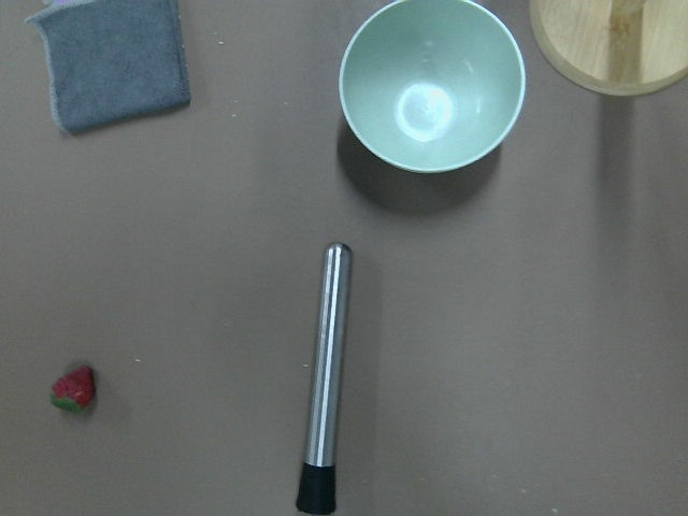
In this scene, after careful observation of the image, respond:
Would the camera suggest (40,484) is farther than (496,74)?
Yes

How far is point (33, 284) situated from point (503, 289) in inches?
15.91

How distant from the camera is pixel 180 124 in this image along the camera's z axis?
1.436 feet

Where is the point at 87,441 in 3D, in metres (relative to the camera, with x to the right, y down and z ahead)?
(-0.219, 0.157, 0.421)

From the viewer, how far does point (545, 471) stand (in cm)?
38.5

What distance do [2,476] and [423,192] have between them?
0.435m

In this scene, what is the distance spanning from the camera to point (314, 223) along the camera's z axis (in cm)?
41.8

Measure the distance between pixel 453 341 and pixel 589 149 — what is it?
0.190m

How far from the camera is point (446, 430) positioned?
394 mm

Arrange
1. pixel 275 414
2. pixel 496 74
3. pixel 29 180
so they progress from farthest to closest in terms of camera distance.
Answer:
pixel 29 180
pixel 275 414
pixel 496 74

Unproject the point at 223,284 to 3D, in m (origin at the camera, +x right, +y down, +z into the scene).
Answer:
(-0.104, 0.024, 0.421)

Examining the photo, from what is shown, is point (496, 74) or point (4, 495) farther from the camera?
point (4, 495)

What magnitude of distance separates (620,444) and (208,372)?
33.2 cm

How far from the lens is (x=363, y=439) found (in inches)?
15.73

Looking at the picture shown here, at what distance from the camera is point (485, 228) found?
40.5 centimetres

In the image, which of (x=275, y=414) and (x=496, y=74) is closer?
(x=496, y=74)

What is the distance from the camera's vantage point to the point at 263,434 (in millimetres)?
407

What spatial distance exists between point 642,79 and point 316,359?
1.119 ft

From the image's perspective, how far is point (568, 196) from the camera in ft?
1.314

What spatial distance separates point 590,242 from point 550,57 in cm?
15.5

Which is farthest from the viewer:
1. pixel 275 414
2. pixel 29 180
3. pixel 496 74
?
pixel 29 180

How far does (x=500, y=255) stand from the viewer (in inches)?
15.82

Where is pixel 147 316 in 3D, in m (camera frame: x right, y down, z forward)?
(-0.169, 0.052, 0.426)
